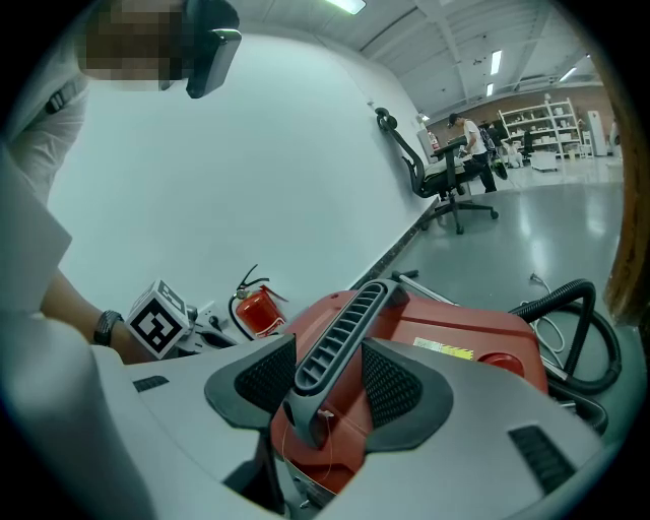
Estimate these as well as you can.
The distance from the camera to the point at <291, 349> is 9.7 centimeters.
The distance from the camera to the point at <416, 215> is 135.9 centimeters.
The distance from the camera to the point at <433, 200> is 168.5 centimeters.
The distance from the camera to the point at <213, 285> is 49.2 centimeters.
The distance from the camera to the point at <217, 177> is 48.4 centimeters.
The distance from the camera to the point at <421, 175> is 96.4 centimeters.
